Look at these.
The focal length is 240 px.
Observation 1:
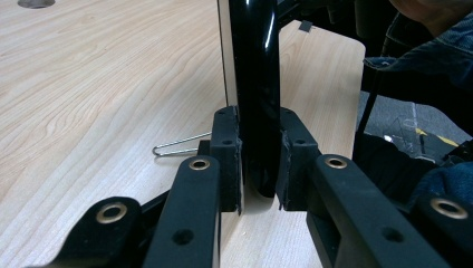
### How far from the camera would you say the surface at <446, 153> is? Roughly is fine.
1.13 meters

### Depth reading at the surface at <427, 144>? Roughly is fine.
1.17 meters

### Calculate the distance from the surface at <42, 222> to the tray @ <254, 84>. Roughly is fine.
0.19 meters

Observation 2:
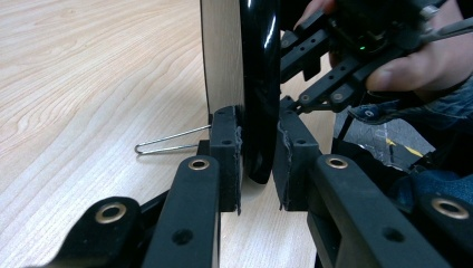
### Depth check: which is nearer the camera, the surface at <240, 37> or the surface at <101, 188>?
the surface at <240, 37>

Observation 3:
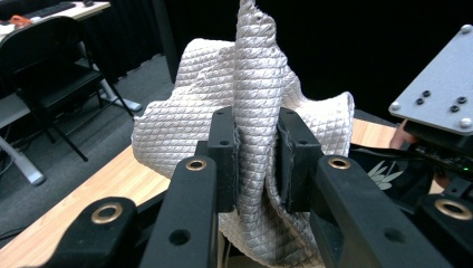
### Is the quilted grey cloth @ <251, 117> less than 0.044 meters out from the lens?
nope

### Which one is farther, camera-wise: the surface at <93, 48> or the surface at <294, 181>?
the surface at <93, 48>

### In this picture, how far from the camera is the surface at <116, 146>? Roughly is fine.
1.55 meters

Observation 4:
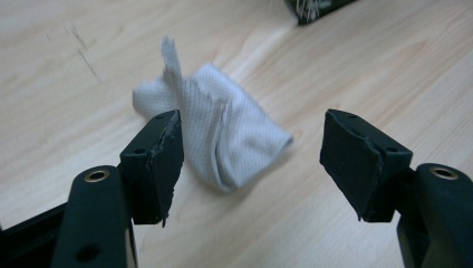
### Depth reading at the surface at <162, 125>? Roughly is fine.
0.09 meters

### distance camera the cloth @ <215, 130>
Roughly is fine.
0.17 meters

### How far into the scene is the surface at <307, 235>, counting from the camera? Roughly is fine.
0.17 meters

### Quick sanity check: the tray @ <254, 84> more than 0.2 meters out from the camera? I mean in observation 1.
nope

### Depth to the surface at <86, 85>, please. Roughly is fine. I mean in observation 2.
0.26 meters

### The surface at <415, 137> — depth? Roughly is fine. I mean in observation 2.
1.39 meters

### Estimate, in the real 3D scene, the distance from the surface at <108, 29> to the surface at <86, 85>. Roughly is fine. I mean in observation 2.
0.13 meters

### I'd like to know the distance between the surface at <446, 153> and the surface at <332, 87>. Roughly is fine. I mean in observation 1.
1.18 meters

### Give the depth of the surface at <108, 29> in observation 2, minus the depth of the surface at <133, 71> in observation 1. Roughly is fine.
0.05 meters

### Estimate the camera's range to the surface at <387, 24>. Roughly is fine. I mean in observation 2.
0.15 meters

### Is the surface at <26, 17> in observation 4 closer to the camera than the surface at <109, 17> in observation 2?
yep

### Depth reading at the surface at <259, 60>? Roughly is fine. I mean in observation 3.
0.08 meters

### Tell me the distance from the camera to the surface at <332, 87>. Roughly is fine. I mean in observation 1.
0.33 meters

